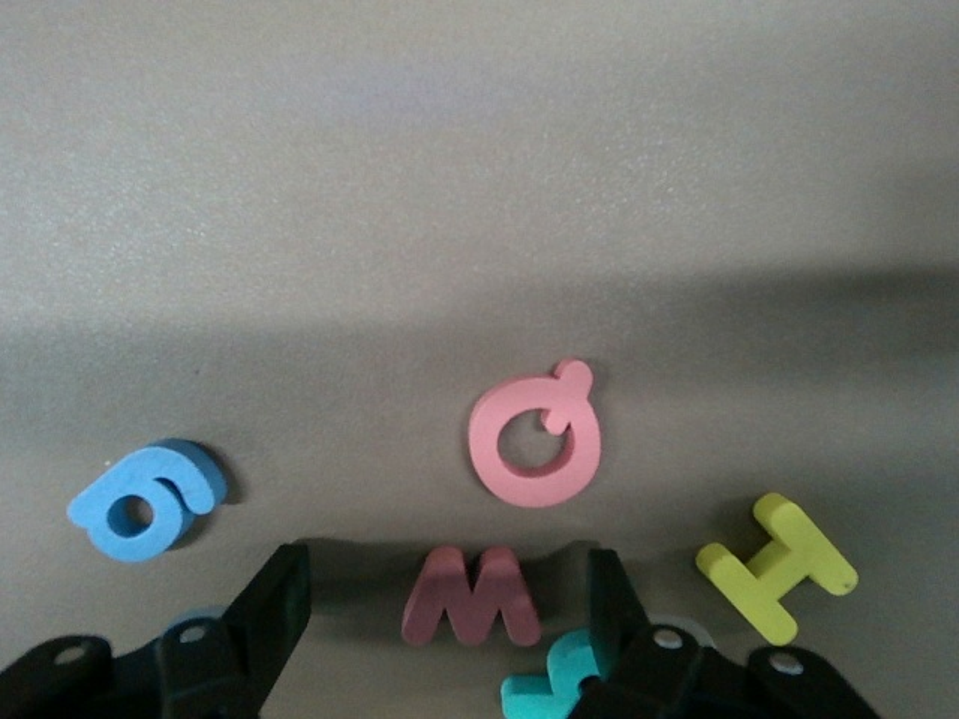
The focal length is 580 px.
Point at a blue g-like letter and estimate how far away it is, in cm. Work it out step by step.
Position in the image: (146, 499)
Opposite edges: (94, 546), (206, 451)
Span in pixels = sqrt((206 - 94)**2 + (546 - 451)**2) = 147 px
Actual span ~ 3.5 cm
Depth = focal length * actual span / span in pixels = 580 * 3.5 / 147 = 13.8 cm
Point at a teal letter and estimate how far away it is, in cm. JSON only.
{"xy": [547, 682], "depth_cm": 15.8}
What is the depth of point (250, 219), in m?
0.139
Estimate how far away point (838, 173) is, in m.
0.143
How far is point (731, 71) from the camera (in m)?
0.138
